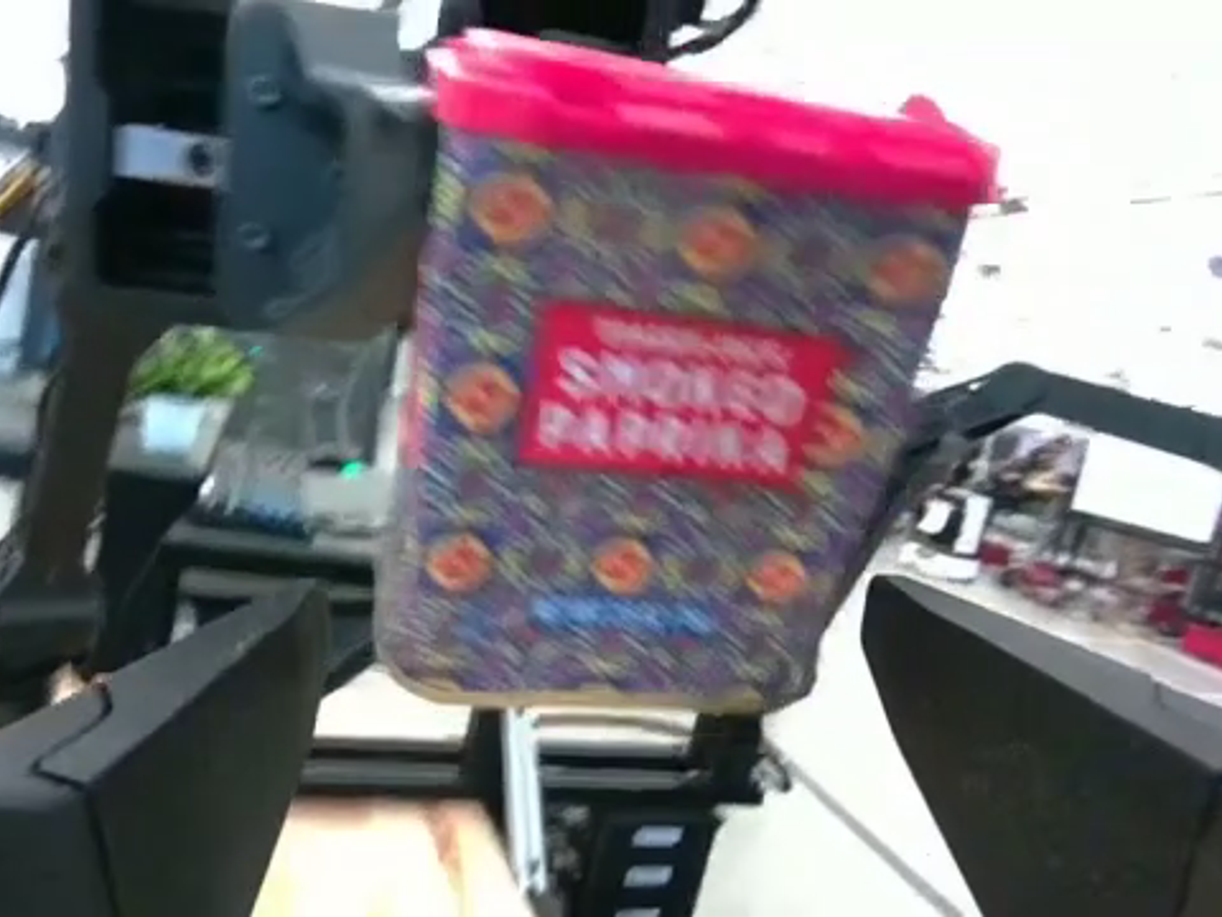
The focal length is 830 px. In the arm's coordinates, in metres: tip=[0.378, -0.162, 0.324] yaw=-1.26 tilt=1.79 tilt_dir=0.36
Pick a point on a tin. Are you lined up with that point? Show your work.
Tin: at (660, 411)
Going straight down, the gripper lands at: (603, 610)
Error right in the image ≈ -0.001 m
Error up in the image ≈ -0.009 m, ignoring height (the point only appears above the landing spot because of the viewpoint)
Image right, in the arm's axes = (cos(yaw), sin(yaw)) = (cos(-1.26), sin(-1.26)) = (0.306, -0.952)
Image up, in the arm's axes = (-sin(yaw), cos(yaw)) = (0.952, 0.306)
Move = error right × image right + error up × image up = -0.001 × (0.306, -0.952) + (-0.009) × (0.952, 0.306) = (-0.009, -0.002) m
Target = tip + move = (0.378, -0.162) + (-0.009, -0.002) = (0.369, -0.164) m
Distance to move = √((-0.009)² + (-0.002)²) = 0.009 m
Lined up (within 0.02 m)? 0.009 < 0.02, so yes
